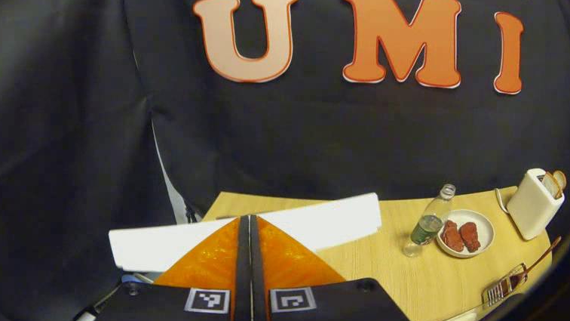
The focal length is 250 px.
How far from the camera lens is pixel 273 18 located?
58.4 cm

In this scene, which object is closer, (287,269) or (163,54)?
(287,269)

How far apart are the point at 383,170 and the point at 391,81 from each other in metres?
0.320

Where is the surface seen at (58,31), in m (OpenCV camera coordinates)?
(-0.645, -0.397, 0.358)

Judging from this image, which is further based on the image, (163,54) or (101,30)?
(163,54)

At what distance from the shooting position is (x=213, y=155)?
1.033 meters

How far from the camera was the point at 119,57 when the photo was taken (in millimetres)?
659

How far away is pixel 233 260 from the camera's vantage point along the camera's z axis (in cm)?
10.4

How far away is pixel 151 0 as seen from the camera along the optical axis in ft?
1.986

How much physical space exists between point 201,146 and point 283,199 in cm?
45.8

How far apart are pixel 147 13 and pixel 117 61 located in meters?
0.247

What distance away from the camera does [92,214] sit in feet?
2.013

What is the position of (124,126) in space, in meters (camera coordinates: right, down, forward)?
(-0.602, -0.127, 0.753)

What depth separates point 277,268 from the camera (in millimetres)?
98

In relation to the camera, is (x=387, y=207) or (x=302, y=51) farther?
(x=387, y=207)

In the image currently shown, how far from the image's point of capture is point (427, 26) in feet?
1.566

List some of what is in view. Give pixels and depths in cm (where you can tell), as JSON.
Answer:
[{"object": "table", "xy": [387, 278], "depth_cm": 48.1}, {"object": "spoon", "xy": [537, 259]}, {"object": "bottle", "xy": [430, 220], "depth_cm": 43.9}, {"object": "cooker lid", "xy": [319, 221]}, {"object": "holder", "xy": [504, 285]}]

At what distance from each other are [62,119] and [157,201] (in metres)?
0.656
